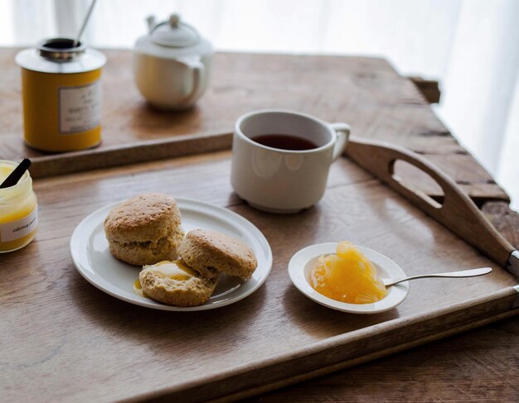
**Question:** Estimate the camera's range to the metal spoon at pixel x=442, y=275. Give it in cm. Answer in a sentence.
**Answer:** The metal spoon at pixel x=442, y=275 is at a depth of 81.1 cm.

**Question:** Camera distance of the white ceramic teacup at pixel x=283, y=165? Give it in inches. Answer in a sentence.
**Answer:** Looking through the camera, the white ceramic teacup at pixel x=283, y=165 is about 34.6 in away.

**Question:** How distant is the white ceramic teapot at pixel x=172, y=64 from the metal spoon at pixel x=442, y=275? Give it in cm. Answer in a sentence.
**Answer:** The distance separating the metal spoon at pixel x=442, y=275 and the white ceramic teapot at pixel x=172, y=64 is roughly 40.8 cm.

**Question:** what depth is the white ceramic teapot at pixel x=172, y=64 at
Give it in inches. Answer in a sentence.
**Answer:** The depth of the white ceramic teapot at pixel x=172, y=64 is 41.1 in.

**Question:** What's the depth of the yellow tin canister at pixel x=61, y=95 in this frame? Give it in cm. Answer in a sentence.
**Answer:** The camera is separated from the yellow tin canister at pixel x=61, y=95 by 91.8 cm.

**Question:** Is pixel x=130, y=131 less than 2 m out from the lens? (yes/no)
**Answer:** yes

